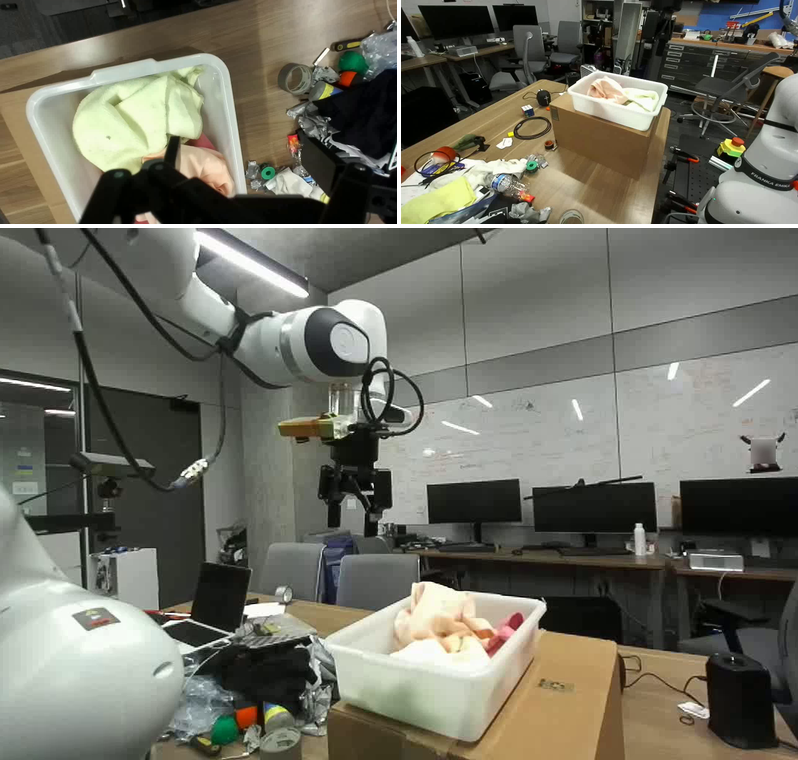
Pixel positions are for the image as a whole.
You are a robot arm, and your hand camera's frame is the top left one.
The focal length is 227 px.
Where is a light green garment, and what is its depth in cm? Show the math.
Location: (136, 122)
Edge pixels: (73, 138), (200, 112)
Apparent size = sqrt((200 - 73)**2 + (138 - 112)**2) = 130 px
Actual size ~ 20.4 cm
Depth = focal length * actual size / apparent size = 227 * 20.4 / 130 = 35.6 cm
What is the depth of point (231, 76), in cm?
67.5
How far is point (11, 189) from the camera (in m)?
0.70
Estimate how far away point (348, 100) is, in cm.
64.4
